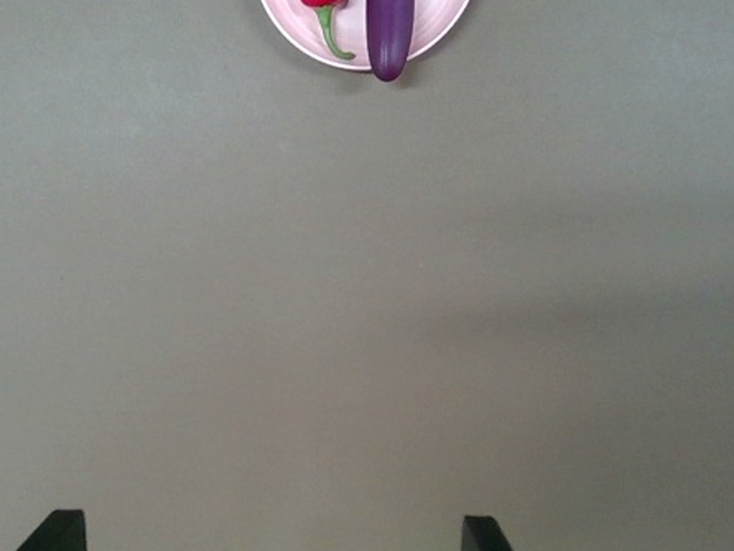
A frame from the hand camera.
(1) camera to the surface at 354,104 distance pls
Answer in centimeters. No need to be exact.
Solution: 61 cm
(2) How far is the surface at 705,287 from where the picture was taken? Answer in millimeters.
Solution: 652 mm
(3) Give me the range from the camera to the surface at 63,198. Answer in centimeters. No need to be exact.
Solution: 62 cm
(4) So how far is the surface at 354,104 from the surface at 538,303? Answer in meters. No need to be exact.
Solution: 0.27 m
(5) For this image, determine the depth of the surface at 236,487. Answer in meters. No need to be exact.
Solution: 0.69 m
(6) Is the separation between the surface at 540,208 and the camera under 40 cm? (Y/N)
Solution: N
